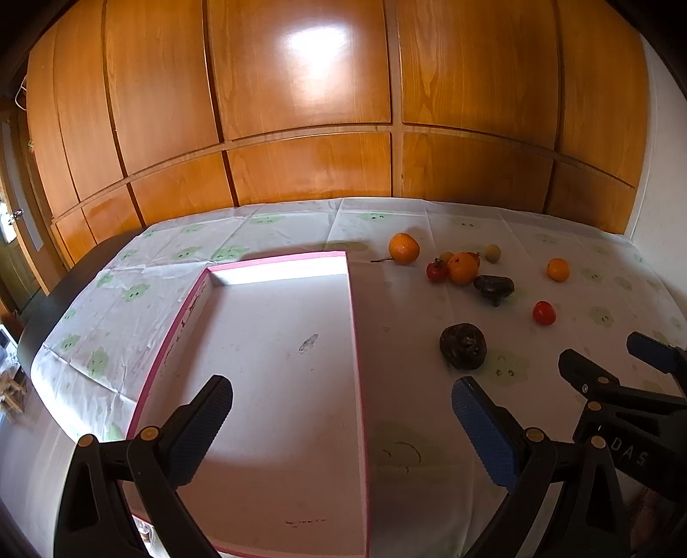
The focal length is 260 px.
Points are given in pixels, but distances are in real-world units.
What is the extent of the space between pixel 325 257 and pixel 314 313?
74 millimetres

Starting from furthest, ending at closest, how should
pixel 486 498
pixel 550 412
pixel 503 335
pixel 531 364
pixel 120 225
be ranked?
pixel 120 225, pixel 503 335, pixel 531 364, pixel 550 412, pixel 486 498

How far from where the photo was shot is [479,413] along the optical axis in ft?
0.253

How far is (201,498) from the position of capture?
0.435 feet

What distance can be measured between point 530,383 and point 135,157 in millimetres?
941

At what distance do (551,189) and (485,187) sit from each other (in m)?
0.188

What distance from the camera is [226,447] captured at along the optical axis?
0.167 m

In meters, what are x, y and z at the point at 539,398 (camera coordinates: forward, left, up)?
(0.177, -0.179, -0.090)

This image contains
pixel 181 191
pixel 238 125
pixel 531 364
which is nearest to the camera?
pixel 531 364

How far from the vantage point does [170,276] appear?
36.6 centimetres

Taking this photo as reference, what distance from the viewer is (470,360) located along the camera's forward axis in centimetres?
19.9

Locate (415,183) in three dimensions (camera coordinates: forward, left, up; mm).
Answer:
(505, -158, 247)

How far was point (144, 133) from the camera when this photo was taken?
1.457 feet

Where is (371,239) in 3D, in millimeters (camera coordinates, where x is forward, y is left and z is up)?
(388, -45, 90)

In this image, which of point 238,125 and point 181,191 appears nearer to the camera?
point 238,125

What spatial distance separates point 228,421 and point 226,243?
323 millimetres

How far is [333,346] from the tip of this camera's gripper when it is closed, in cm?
10.9

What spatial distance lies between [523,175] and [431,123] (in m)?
0.241

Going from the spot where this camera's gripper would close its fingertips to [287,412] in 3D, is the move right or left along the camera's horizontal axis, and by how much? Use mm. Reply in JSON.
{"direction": "left", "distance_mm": 42}

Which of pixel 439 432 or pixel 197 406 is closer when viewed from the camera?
pixel 197 406

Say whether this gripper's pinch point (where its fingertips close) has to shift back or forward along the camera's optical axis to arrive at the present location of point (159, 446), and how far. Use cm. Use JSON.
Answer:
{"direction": "back", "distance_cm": 7.5}

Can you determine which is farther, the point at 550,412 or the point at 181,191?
the point at 181,191

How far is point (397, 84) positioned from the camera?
1.216 ft

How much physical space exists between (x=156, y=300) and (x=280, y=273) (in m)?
0.202

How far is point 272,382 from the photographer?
213 mm

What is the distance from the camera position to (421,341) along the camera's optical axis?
0.240 m

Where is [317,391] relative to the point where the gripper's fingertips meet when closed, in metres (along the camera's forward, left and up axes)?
(0.075, 0.019, -0.040)
